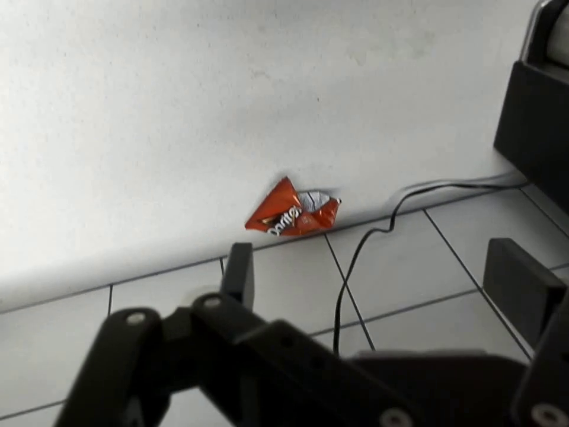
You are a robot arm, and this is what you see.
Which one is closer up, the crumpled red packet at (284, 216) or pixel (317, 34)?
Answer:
Pixel (317, 34).
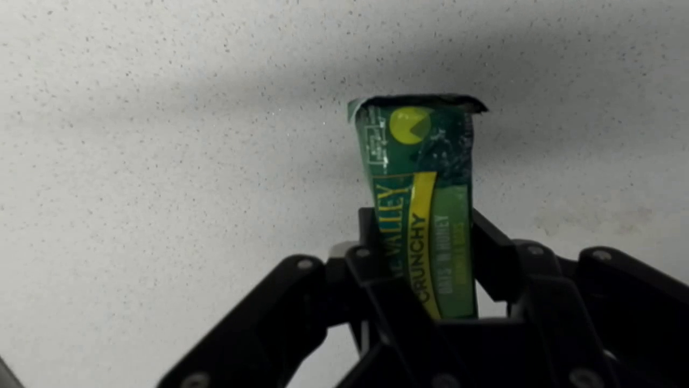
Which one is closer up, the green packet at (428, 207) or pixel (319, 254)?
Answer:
The green packet at (428, 207).
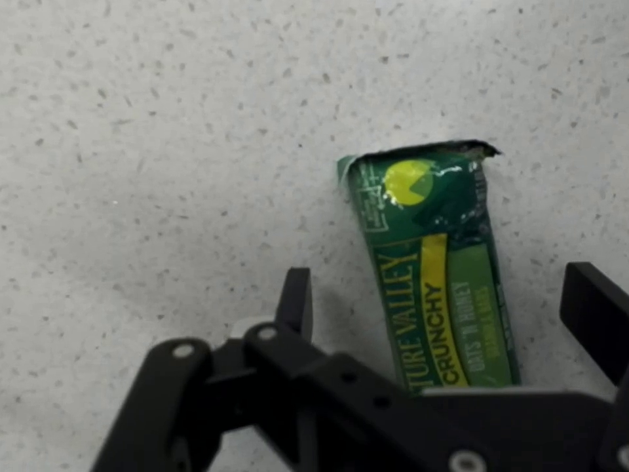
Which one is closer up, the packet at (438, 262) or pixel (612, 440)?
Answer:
Pixel (612, 440).
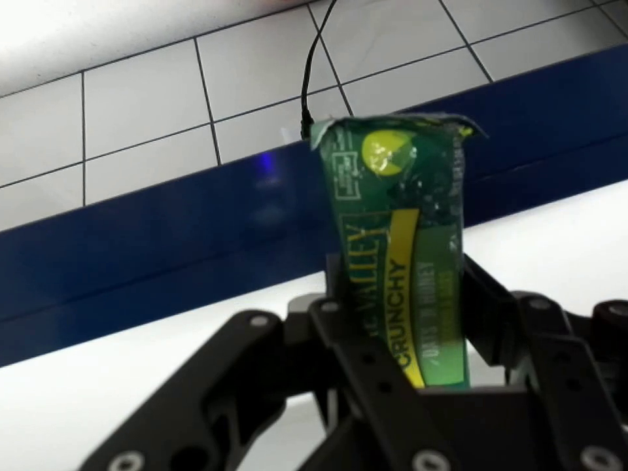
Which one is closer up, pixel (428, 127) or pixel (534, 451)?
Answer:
Pixel (534, 451).
